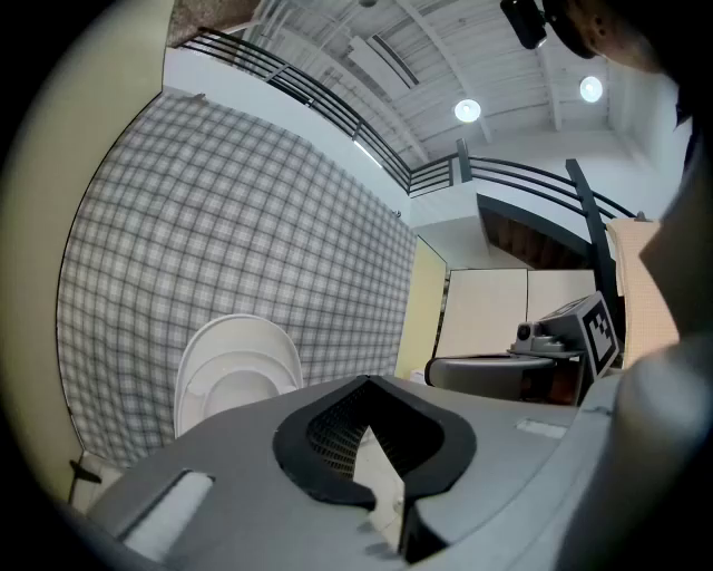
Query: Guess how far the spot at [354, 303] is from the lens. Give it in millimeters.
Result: 918 millimeters
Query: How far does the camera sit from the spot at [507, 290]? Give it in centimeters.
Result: 137.4 centimeters
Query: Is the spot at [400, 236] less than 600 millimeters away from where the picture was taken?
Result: nope
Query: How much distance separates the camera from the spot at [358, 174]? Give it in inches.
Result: 70.4 inches
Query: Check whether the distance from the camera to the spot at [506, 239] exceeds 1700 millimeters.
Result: yep
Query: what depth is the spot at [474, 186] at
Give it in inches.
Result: 72.6 inches
